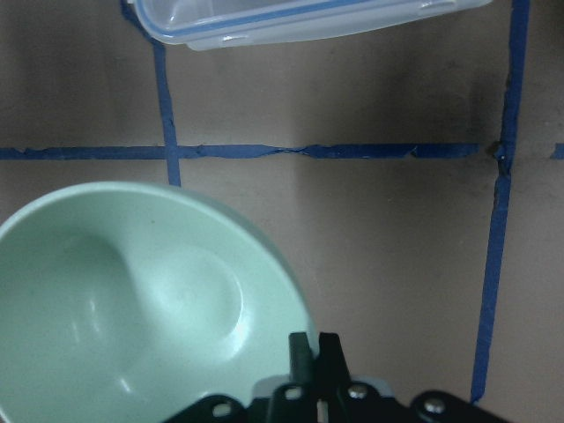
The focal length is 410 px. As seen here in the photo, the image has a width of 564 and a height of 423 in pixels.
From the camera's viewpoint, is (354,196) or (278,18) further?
(354,196)

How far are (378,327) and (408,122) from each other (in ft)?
0.513

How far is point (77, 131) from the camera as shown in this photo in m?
0.324

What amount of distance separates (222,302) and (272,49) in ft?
0.577

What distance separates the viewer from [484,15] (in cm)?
24.9

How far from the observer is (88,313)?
187 mm

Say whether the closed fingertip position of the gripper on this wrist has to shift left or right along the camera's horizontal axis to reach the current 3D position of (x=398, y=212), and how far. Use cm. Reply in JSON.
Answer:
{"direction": "right", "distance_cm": 6.9}

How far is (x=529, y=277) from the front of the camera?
284 mm

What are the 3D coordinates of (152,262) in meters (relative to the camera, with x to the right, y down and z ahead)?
(-0.064, 0.025, 0.192)

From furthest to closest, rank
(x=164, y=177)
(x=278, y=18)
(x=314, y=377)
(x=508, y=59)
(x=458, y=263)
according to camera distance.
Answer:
(x=164, y=177) → (x=458, y=263) → (x=508, y=59) → (x=278, y=18) → (x=314, y=377)

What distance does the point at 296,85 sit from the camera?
0.281 meters

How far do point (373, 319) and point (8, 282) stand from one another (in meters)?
0.243

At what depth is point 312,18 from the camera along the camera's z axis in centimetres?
19.7

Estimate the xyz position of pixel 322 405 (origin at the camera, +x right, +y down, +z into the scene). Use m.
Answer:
(0.011, 0.061, 0.126)

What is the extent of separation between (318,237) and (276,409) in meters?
0.205

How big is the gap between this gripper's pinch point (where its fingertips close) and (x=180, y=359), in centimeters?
7.5

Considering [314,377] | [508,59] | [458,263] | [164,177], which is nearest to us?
[314,377]

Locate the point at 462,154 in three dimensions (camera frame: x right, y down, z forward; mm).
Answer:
(117, -36, 272)

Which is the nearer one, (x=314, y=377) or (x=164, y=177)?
(x=314, y=377)

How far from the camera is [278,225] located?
1.019ft

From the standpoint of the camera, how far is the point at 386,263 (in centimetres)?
30.2

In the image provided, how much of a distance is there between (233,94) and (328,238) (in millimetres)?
125

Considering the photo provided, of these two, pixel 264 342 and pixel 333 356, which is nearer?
pixel 333 356

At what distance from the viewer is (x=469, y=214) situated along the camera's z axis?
0.923 ft

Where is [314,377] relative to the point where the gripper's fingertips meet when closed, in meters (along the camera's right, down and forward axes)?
(-0.003, -0.008, -0.035)

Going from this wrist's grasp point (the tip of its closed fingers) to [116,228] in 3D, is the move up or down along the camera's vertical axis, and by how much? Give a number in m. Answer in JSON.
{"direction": "up", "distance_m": 0.051}

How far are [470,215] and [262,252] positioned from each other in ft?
0.633
